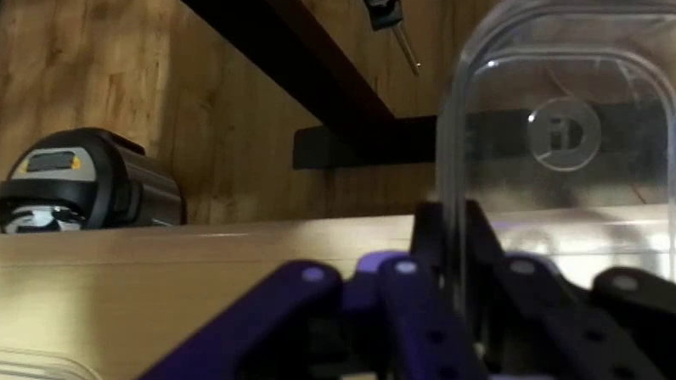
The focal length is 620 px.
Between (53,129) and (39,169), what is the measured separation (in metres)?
0.42

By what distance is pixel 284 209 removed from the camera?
1229mm

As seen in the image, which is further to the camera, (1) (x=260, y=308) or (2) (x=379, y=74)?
(2) (x=379, y=74)

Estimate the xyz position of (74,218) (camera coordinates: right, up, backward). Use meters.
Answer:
(-0.454, -0.049, -1.071)

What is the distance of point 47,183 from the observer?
42.90 inches

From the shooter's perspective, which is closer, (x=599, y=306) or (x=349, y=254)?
(x=599, y=306)

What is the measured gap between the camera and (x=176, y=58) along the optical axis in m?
1.43

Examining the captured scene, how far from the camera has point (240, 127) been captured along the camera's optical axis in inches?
51.84

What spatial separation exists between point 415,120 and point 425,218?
3.160 feet

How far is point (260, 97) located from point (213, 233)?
975 millimetres

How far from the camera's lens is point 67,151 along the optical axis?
1126mm

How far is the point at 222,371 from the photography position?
0.10 metres

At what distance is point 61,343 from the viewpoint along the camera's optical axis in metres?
0.39

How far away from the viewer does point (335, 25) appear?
1307 millimetres

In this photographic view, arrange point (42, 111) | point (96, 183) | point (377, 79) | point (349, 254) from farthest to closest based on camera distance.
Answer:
point (42, 111) → point (377, 79) → point (96, 183) → point (349, 254)

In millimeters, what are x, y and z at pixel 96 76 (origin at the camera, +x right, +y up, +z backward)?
(-585, 275, -1503)

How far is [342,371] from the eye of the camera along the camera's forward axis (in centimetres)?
12.2

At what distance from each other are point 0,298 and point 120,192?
68.7 cm

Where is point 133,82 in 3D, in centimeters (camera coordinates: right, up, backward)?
(-47.9, 25.2, -145.6)

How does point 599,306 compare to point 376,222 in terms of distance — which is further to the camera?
point 376,222

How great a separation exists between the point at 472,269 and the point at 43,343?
0.34m

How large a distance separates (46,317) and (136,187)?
735 millimetres

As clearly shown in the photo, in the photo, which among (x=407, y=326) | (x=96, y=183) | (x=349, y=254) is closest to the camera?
(x=407, y=326)
